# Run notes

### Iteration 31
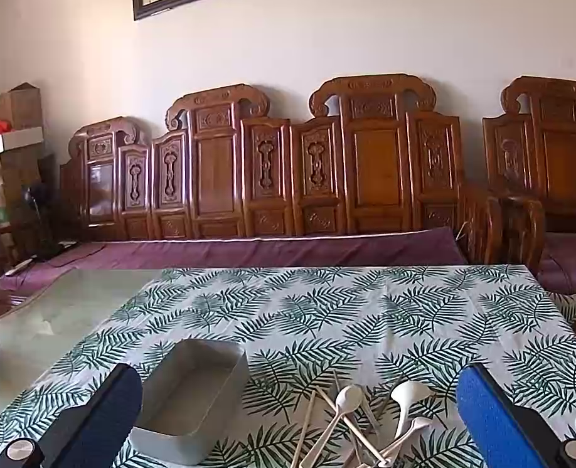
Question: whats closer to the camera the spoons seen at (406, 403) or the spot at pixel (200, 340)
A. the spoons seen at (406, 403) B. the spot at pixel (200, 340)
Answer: A. the spoons seen at (406, 403)

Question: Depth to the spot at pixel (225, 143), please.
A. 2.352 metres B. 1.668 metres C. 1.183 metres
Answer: B. 1.668 metres

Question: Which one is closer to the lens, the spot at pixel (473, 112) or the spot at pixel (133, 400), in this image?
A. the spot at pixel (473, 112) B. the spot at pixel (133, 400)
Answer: B. the spot at pixel (133, 400)


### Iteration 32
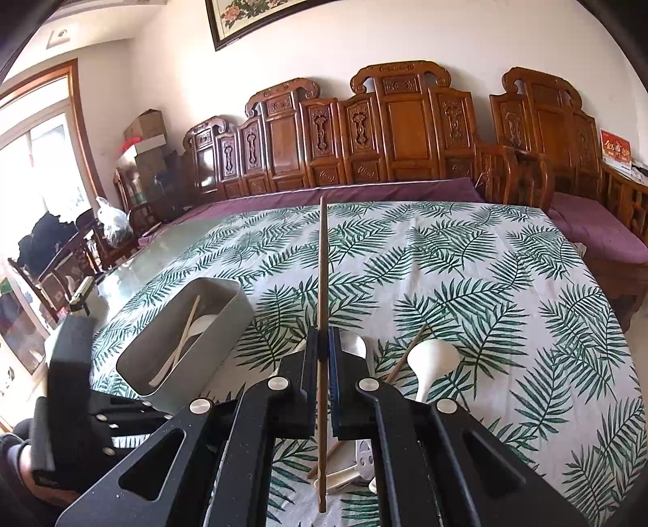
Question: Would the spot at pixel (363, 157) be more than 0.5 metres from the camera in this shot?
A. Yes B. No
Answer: A. Yes

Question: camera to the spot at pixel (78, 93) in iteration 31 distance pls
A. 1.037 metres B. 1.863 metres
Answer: B. 1.863 metres

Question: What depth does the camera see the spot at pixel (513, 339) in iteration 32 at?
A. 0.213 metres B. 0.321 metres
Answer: A. 0.213 metres


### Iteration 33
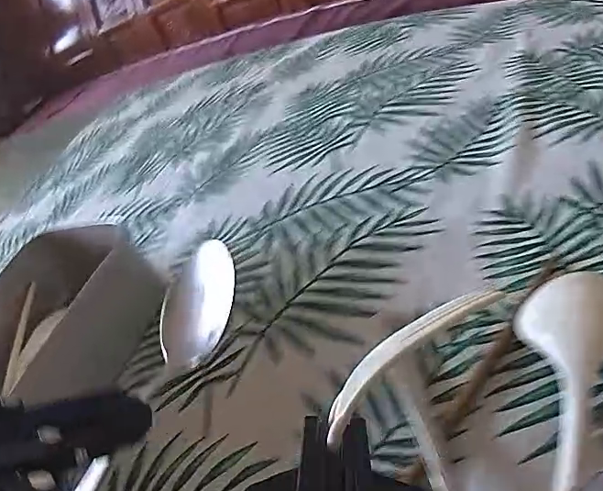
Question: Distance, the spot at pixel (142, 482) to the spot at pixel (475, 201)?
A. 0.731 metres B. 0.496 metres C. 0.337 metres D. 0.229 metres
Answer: D. 0.229 metres

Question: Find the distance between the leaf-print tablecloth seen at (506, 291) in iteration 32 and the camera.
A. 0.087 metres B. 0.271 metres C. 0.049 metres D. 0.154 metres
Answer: B. 0.271 metres

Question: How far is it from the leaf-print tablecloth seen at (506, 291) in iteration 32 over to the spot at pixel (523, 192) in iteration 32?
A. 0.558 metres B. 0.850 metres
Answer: A. 0.558 metres

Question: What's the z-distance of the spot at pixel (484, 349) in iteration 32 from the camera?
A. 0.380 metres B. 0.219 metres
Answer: B. 0.219 metres

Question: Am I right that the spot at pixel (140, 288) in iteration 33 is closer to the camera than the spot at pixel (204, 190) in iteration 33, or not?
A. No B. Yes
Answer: B. Yes

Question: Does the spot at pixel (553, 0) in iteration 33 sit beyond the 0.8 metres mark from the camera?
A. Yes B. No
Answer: B. No

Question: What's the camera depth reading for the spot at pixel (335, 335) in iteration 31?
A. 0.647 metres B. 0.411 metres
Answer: A. 0.647 metres

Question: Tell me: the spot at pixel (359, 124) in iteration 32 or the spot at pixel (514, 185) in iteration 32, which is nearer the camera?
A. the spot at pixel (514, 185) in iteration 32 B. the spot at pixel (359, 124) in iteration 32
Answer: A. the spot at pixel (514, 185) in iteration 32

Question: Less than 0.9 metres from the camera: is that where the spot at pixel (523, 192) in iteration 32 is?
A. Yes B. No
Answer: A. Yes

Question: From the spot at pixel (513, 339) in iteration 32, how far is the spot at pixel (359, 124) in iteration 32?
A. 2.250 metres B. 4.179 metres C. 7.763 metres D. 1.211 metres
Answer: D. 1.211 metres

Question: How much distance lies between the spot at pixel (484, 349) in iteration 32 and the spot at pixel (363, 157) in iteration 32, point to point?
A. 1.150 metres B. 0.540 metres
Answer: A. 1.150 metres

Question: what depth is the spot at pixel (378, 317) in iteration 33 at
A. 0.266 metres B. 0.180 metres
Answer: A. 0.266 metres

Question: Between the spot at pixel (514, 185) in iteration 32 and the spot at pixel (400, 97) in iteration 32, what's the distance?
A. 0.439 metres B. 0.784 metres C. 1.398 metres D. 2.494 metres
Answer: B. 0.784 metres

